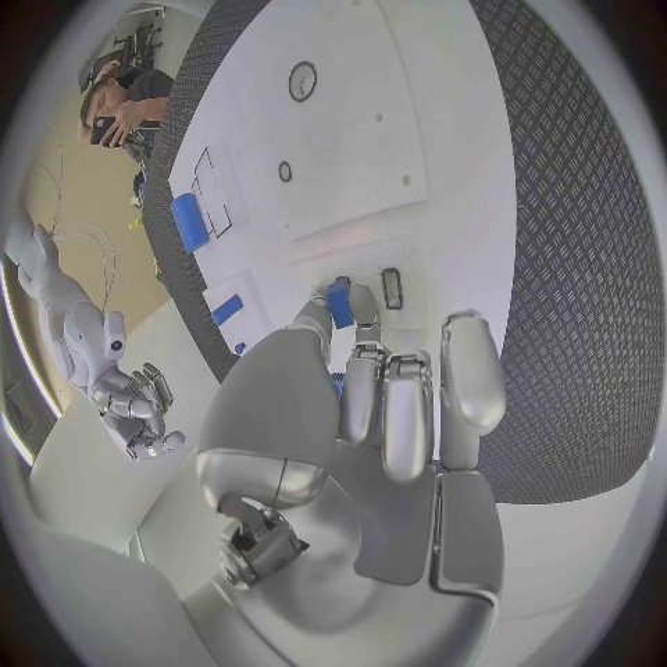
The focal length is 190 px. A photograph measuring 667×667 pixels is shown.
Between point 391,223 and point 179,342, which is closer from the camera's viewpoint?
point 391,223

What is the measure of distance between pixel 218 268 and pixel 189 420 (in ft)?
4.83

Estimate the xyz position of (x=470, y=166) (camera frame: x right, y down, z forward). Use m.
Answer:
(0.067, -0.068, 0.065)

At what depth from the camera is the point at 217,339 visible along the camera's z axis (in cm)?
37.8

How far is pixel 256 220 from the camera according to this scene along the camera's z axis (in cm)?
15.1

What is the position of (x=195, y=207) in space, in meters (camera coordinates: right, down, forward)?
(-0.176, -0.128, 0.176)

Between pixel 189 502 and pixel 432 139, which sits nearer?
pixel 432 139

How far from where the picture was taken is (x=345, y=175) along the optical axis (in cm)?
9.5

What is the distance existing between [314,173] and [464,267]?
0.10 m

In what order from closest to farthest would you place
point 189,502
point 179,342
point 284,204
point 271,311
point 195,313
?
1. point 284,204
2. point 271,311
3. point 195,313
4. point 189,502
5. point 179,342

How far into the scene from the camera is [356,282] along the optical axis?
0.13 metres

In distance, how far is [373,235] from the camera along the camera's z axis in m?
0.11

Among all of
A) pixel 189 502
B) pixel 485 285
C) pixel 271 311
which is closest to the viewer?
pixel 485 285

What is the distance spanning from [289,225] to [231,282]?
0.12 m

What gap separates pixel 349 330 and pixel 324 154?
0.365 ft

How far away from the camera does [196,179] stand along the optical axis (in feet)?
0.47

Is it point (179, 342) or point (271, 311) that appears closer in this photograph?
point (271, 311)

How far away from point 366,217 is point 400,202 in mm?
25

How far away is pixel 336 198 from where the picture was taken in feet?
0.34

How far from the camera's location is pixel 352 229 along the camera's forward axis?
0.378ft

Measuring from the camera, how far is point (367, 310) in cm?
12.1

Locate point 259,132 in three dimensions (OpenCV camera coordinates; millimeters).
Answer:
(-58, -122, 103)

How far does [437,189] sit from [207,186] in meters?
0.20
